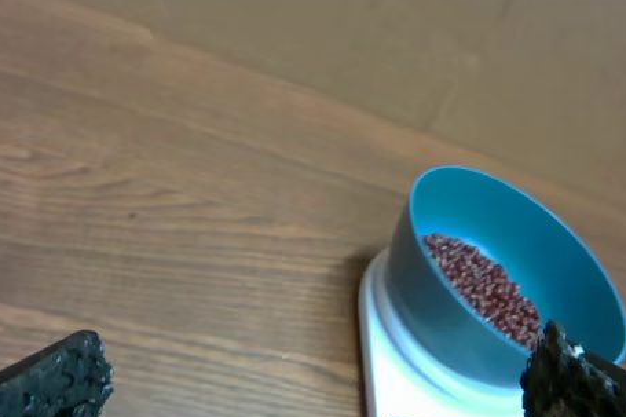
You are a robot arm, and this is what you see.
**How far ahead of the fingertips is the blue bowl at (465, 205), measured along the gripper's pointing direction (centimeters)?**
The blue bowl at (465, 205) is 26.1 cm ahead.

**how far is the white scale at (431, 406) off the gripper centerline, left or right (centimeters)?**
6.6 cm right.

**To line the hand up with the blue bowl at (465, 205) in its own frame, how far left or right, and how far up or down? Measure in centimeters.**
It's 11.5 cm right and 9.6 cm down in the gripper's frame.

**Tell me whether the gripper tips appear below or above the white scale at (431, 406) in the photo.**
In the photo, the gripper tips are above the white scale at (431, 406).

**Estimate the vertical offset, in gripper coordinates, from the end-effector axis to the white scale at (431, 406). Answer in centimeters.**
The gripper should go 17.1 cm down.

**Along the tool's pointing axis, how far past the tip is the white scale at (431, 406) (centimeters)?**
12.6 cm ahead.

